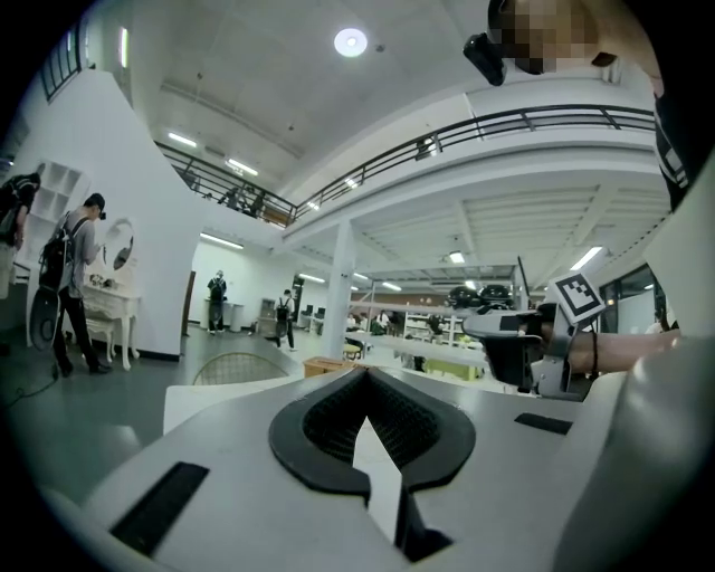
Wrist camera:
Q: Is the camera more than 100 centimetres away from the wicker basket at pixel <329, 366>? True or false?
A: False
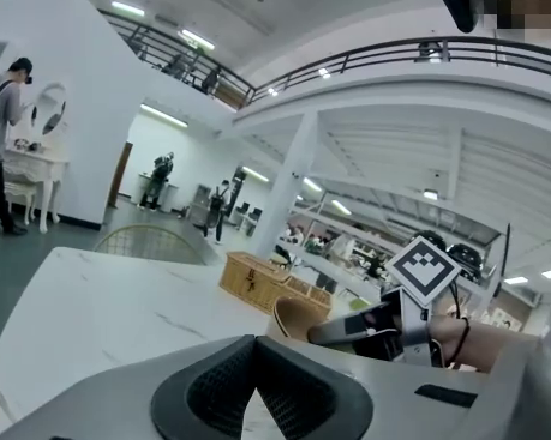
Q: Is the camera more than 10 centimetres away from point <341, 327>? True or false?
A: True
